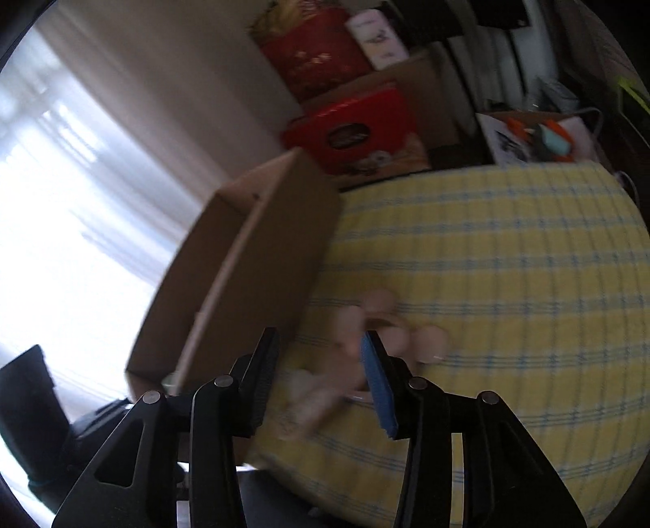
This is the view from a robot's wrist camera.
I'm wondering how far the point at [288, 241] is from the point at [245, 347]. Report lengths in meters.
Roughly 0.123 meters.

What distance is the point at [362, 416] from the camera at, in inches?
Roughly 7.4 inches.

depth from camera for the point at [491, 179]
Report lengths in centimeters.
Roughly 23.6 centimeters.

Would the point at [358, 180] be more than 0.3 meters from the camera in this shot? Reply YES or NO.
YES.

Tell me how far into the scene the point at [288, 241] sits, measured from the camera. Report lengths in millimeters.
Roughly 275 millimeters.

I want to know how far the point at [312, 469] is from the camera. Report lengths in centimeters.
Roughly 17.6 centimeters.

